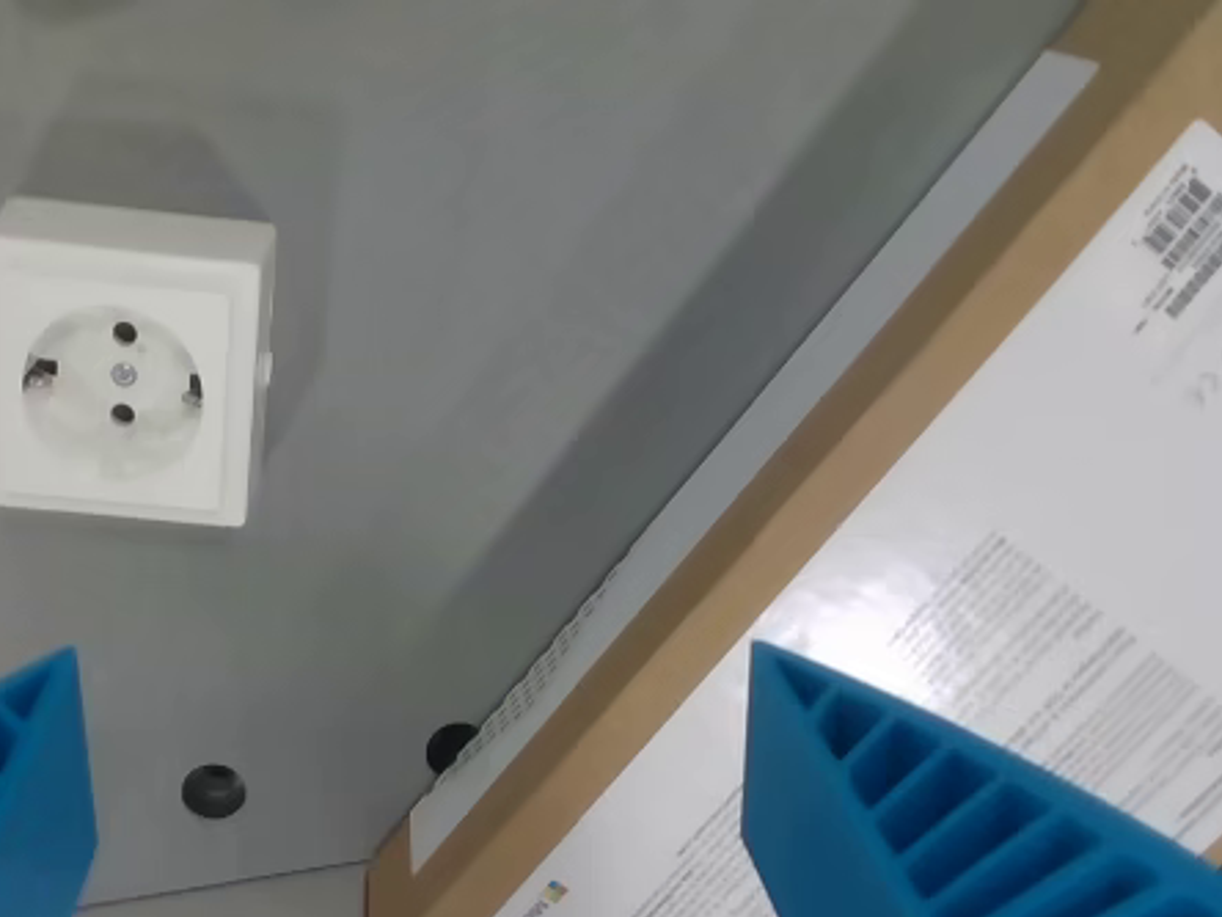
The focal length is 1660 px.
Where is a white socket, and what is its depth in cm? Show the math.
Position in the image: (122, 318)
Edges: (106, 512), (132, 210)
Apparent span = sqrt((132 - 106)^2 + (512 - 210)^2) = 303 px
Actual span: about 7.1 cm
Distance from the camera = focal length * actual span / apparent span = 1660 * 7.1 / 303 = 38.9 cm
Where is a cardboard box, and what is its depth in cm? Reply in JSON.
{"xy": [992, 502], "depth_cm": 37.3}
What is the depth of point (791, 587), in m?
0.38
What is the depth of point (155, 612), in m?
0.45
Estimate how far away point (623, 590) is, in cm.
42.8
